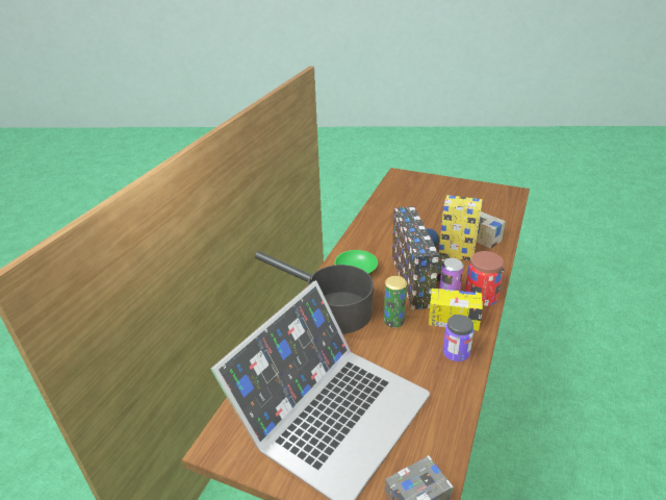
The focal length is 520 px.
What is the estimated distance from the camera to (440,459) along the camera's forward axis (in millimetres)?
1032

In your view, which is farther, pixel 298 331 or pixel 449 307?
pixel 449 307

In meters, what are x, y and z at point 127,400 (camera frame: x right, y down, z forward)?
(-0.533, 0.390, 1.360)

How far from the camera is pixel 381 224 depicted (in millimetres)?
1750

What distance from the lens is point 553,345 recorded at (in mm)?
2372

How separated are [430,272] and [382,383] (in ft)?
1.043

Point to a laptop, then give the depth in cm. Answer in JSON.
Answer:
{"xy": [316, 399], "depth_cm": 114.6}

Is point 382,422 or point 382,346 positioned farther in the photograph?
point 382,346

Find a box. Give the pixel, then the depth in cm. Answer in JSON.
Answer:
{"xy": [454, 305], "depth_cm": 129.5}

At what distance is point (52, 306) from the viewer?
1077 mm

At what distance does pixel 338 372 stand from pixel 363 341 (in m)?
0.129

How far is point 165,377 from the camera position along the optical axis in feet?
4.921

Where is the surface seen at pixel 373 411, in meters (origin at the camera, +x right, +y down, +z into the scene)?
(0.085, 0.344, 1.115)

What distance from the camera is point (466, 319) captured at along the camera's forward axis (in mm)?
1215

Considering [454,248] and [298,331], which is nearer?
[298,331]

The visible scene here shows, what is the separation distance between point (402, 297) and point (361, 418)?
31.7cm

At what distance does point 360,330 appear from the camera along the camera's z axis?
4.385ft

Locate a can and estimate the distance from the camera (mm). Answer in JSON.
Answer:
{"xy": [394, 301], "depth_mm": 1285}

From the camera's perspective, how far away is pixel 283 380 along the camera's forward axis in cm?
111.0

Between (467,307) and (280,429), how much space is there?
0.536 m
